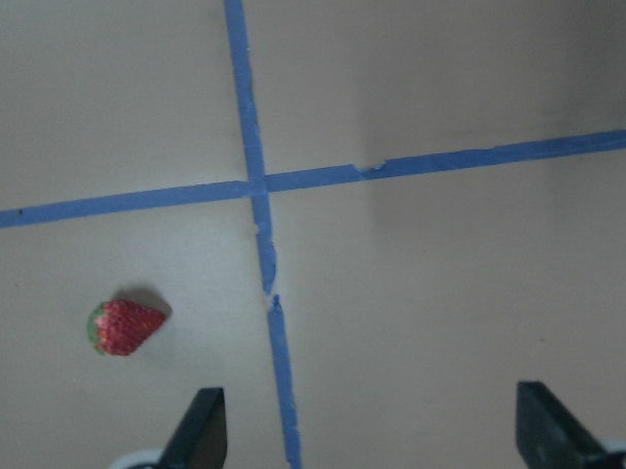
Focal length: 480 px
Operator: pointing line of jaws within 50 mm of the strawberry
Reply YES or NO.
Robot: NO
Operator: Report the distance the strawberry lies ahead of the fingertips along the gripper's heading. Tell me briefly.
Robot: 94 mm forward.
